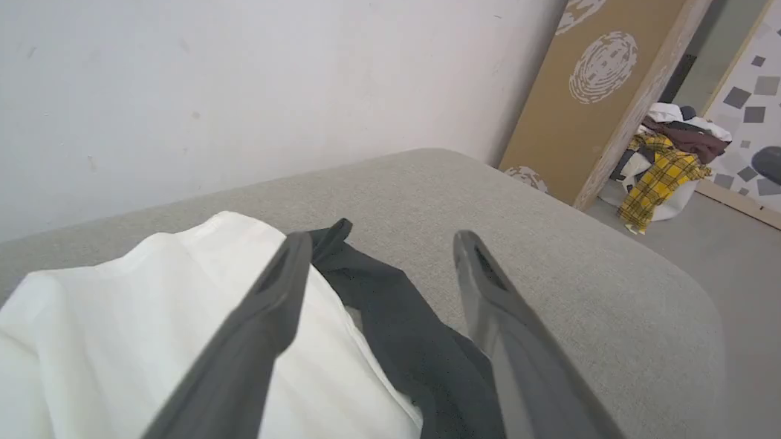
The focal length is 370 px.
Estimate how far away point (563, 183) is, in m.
1.00
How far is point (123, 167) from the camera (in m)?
0.46
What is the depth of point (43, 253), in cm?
28.7
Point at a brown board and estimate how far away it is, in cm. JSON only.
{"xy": [612, 58], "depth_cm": 85.2}
